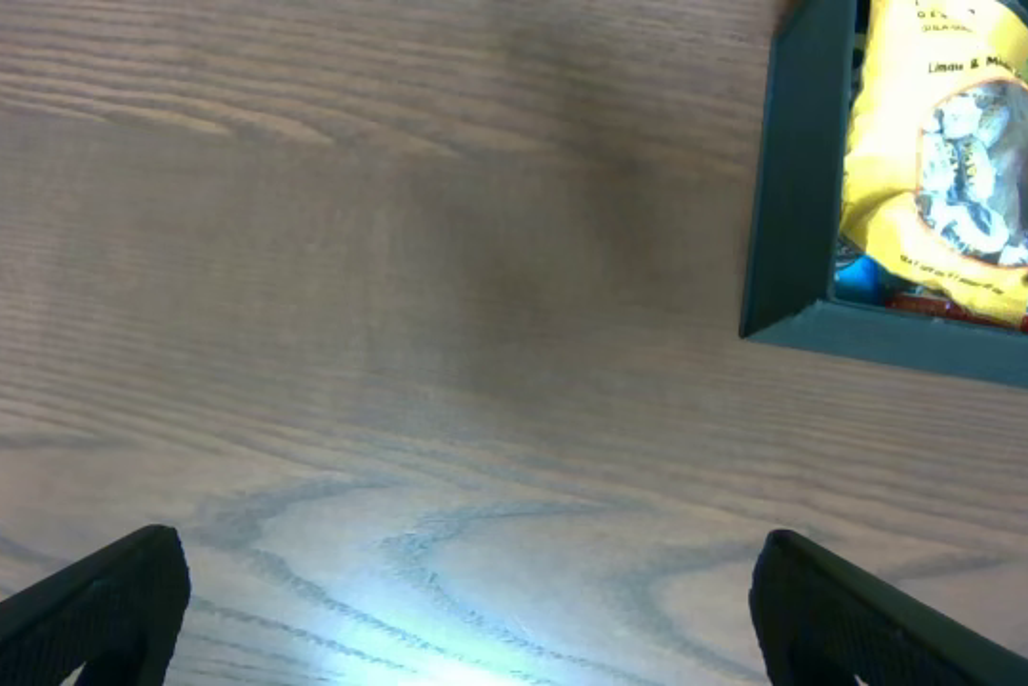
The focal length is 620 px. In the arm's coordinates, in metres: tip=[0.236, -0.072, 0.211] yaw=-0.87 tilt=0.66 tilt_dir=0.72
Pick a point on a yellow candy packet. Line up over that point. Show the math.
Yellow candy packet: pixel (956, 134)
Going straight down, the gripper lands at: (467, 501)
Gap right in the image ≈ 0.209 m
Gap up in the image ≈ 0.156 m
Image right, in the arm's axes = (cos(yaw), sin(yaw)) = (cos(-0.87), sin(-0.87)) = (0.645, -0.764)
Image up, in the arm's axes = (-sin(yaw), cos(yaw)) = (0.764, 0.645)
Move = gap right × image right + gap up × image up = 0.209 × (0.645, -0.764) + 0.156 × (0.764, 0.645) = (0.254, -0.059) m
Goal = tip + move = (0.236, -0.072) + (0.254, -0.059) = (0.490, -0.131) m
Distance to move = √(0.254² + (-0.059)²) = 0.261 m
Already lined up (within 0.02 m)? 0.261 ≥ 0.02, so no
